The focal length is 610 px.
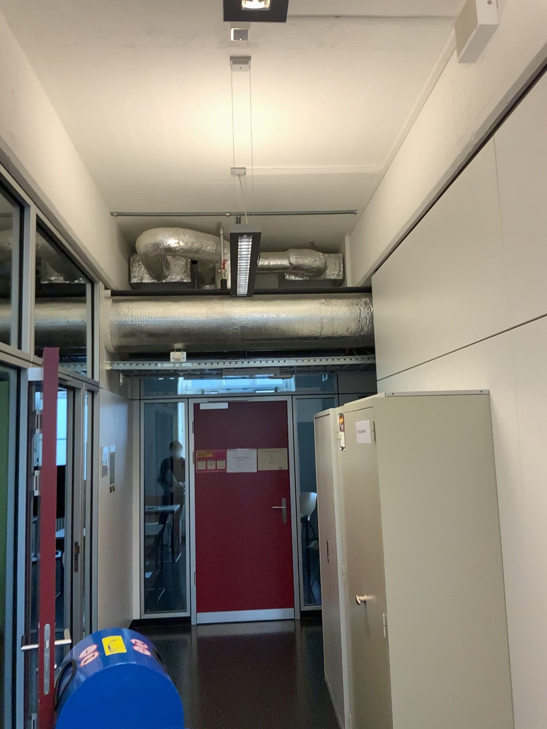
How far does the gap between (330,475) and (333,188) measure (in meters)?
2.09

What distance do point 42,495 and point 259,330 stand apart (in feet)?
9.58

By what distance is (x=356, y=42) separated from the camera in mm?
2854

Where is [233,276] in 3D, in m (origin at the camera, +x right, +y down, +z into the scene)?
(-0.21, -0.44, 3.35)

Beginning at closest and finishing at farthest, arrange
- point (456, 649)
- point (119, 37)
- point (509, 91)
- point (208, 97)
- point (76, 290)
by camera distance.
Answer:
point (509, 91), point (456, 649), point (119, 37), point (208, 97), point (76, 290)

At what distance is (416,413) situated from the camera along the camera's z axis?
8.56ft

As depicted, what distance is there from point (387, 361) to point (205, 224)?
184 centimetres

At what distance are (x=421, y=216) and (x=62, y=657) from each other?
2.79 meters

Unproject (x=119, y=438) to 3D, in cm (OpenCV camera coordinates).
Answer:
(-125, 67, 498)

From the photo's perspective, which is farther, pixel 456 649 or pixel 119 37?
pixel 119 37

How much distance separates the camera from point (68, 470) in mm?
3967

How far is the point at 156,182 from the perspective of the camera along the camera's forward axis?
4.30 metres

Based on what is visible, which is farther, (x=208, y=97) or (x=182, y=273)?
(x=182, y=273)

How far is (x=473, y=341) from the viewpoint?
280 cm

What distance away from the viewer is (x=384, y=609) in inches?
100

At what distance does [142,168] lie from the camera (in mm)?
4059

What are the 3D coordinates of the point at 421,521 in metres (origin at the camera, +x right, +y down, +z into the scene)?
(0.63, 0.69, 2.55)

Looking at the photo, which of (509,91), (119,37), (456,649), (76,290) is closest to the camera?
(509,91)

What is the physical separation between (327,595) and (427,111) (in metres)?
3.09

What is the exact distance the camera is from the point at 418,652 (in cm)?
248

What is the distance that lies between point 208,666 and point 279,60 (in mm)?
4155

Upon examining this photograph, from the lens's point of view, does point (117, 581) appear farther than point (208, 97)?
Yes

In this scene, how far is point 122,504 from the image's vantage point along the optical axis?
4844 mm
